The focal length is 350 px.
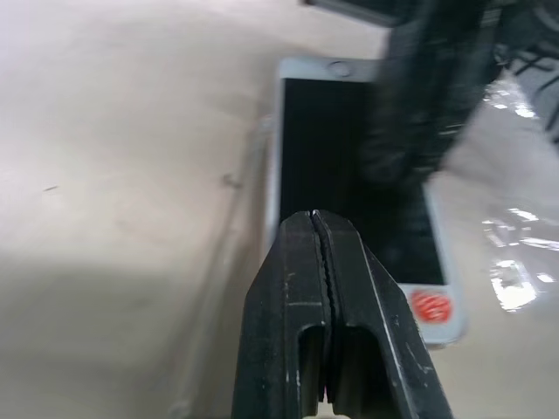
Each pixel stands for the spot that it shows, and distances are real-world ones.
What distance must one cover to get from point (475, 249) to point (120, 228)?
129 millimetres

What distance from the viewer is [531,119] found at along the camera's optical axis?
0.22 m

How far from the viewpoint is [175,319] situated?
3.59 inches

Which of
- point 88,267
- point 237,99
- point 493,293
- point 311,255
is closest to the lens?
point 311,255

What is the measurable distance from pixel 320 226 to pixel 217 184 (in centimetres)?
5.4

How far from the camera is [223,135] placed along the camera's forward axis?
5.43 inches

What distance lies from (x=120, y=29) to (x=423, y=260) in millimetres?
171

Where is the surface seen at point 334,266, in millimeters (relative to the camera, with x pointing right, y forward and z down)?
(10, 67, 11)

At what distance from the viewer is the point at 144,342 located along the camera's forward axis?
0.09 meters

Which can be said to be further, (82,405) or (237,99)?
(237,99)

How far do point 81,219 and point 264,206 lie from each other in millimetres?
57

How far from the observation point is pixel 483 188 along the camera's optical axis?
15.8 cm

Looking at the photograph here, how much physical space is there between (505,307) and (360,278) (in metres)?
0.09

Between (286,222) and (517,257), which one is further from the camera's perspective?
(517,257)

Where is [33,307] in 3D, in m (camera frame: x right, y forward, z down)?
(-0.062, 0.085, 0.024)

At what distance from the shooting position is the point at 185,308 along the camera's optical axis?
93 mm

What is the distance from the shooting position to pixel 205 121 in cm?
14.1

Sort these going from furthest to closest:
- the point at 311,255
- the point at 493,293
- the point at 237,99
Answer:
the point at 237,99
the point at 493,293
the point at 311,255

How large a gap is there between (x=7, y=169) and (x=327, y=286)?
0.352ft

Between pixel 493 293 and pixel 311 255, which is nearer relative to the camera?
pixel 311 255

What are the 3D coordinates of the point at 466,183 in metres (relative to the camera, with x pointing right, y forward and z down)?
(0.086, 0.158, -0.013)

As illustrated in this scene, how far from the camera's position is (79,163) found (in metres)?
0.12

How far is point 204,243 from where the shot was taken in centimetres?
10.7
